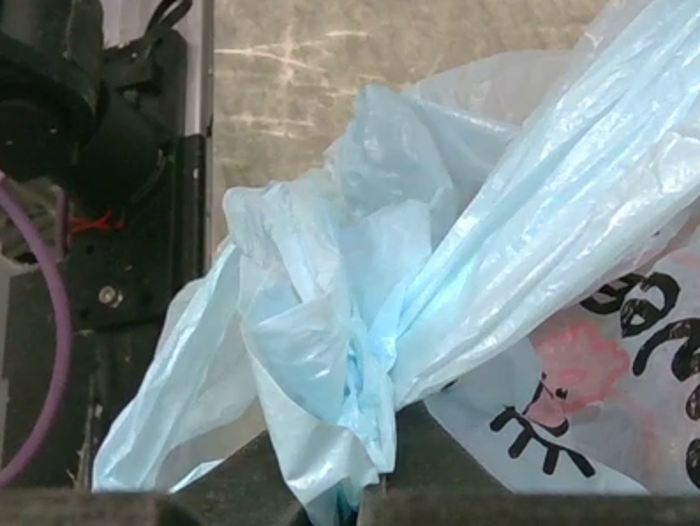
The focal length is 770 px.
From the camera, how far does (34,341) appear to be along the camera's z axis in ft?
1.486

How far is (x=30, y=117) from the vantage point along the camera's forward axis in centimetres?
36.0

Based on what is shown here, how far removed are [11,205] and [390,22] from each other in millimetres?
236

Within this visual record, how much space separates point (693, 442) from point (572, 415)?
3.4cm

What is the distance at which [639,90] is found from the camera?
10.2 cm

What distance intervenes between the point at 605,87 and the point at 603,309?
0.133 m

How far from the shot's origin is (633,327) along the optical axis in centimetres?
22.1

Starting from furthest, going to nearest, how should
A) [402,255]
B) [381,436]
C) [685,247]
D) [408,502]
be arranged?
[685,247] > [402,255] > [381,436] > [408,502]

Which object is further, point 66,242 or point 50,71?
point 66,242

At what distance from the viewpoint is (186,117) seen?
19.02 inches

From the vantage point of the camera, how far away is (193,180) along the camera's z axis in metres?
0.460

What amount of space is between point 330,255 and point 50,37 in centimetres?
28.5

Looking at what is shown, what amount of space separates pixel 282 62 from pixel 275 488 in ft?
1.389

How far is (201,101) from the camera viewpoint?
0.487m

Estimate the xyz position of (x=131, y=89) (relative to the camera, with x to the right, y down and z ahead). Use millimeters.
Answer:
(-137, -109, 492)

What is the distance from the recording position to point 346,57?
461mm

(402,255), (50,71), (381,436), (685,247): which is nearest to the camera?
(381,436)

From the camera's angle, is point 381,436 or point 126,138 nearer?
point 381,436

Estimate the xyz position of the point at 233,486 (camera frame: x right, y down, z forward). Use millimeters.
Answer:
(-12, 24, 82)

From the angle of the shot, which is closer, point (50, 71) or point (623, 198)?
point (623, 198)

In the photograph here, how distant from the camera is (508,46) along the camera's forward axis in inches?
16.67

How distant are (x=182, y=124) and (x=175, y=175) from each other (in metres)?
0.041

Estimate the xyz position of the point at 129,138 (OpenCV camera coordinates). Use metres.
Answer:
(-0.120, -0.068, 0.428)
